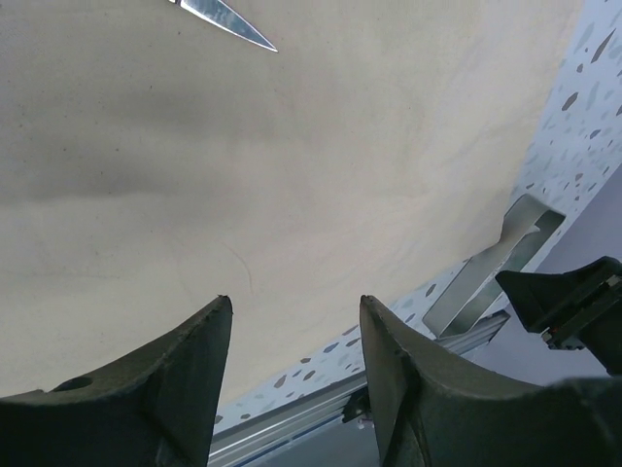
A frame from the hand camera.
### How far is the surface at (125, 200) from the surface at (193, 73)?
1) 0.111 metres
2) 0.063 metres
2)

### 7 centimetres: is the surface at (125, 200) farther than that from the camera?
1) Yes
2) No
1)

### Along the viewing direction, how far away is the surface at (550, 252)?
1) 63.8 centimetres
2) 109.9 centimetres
1)

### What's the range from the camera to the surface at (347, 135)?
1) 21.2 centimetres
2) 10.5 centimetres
1)

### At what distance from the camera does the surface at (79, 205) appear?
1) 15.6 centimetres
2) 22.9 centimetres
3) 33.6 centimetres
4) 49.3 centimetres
1)

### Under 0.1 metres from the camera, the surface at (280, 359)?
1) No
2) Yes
1)

